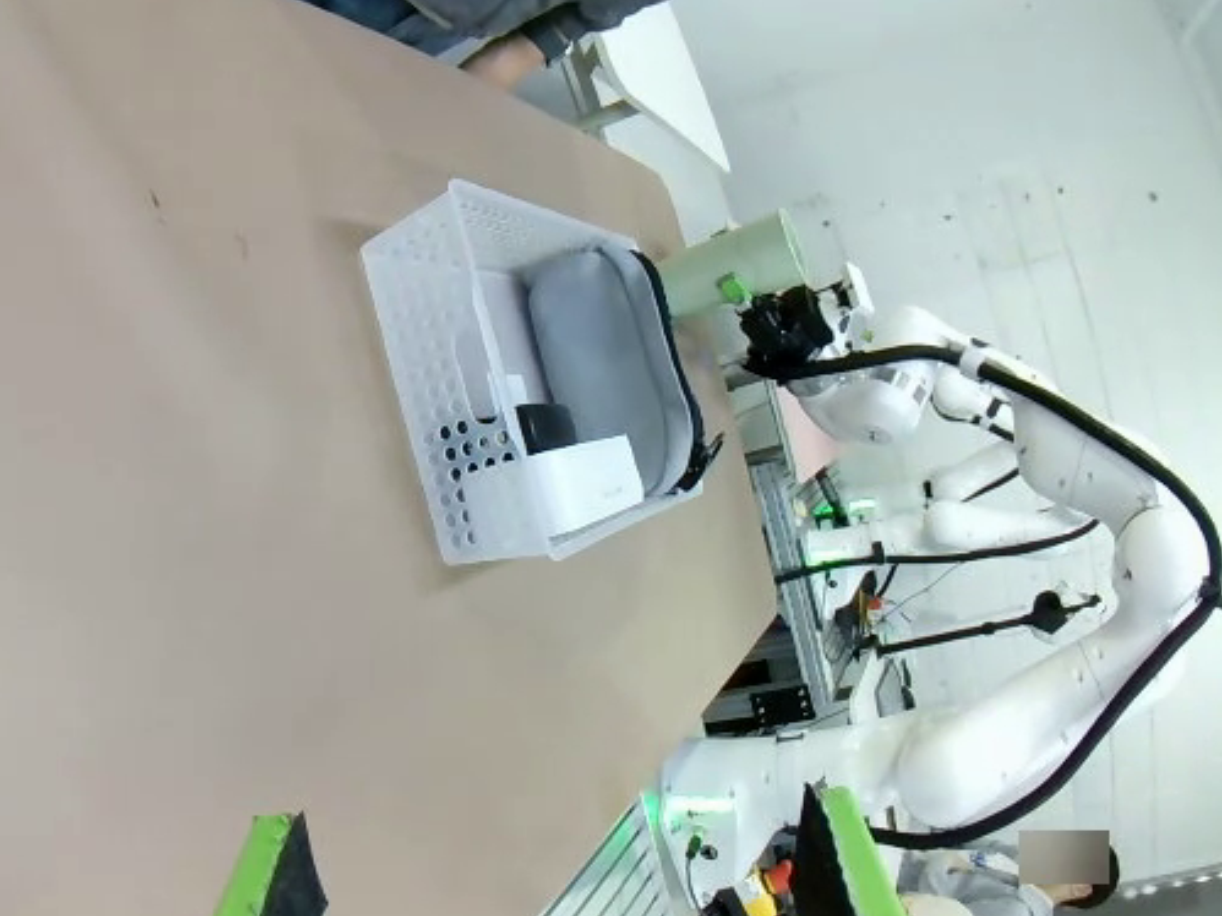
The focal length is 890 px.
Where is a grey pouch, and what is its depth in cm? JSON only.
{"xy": [598, 302], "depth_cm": 62.5}
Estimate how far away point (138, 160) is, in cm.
35.6
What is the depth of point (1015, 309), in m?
2.441
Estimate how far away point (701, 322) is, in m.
1.042
